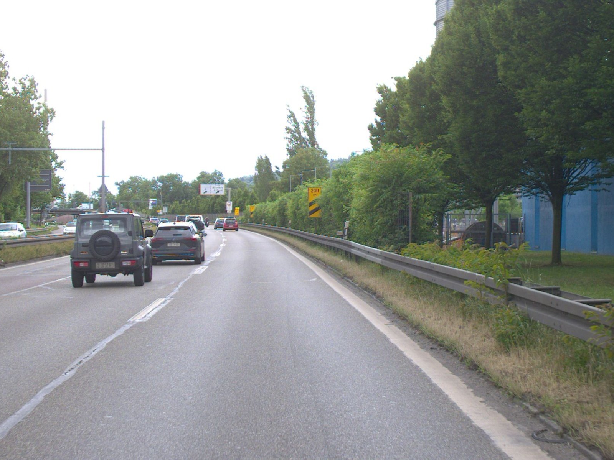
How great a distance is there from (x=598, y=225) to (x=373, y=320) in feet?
150

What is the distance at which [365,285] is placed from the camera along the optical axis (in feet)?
91.9

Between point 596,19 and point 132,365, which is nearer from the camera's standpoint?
point 132,365

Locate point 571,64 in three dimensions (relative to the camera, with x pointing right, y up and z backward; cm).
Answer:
(639, 397, -3193)

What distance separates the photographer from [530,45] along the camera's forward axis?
33084 mm

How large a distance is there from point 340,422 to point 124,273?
1985cm

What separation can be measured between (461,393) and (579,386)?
1124 mm

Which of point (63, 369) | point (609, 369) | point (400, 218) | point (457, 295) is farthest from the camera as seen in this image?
point (400, 218)

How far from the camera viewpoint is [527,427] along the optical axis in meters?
9.49

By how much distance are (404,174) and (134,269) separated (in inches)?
291

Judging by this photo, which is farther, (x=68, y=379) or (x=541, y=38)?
(x=541, y=38)

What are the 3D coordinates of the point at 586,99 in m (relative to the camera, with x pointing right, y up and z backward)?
(6.28, 2.92, -29.69)

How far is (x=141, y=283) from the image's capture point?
28.9 metres

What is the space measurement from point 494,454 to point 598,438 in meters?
0.66

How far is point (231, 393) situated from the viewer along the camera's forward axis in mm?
11162

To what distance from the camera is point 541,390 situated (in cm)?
1041

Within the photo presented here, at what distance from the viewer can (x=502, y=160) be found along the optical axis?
4644 cm

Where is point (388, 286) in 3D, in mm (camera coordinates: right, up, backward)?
(1510, -1033, -24365)

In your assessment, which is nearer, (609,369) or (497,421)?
(497,421)

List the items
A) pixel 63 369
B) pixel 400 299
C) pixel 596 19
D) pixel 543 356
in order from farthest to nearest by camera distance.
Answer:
pixel 596 19 > pixel 400 299 > pixel 63 369 > pixel 543 356

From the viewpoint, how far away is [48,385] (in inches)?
470

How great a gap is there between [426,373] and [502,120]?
102 ft

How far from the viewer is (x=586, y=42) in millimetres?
29780
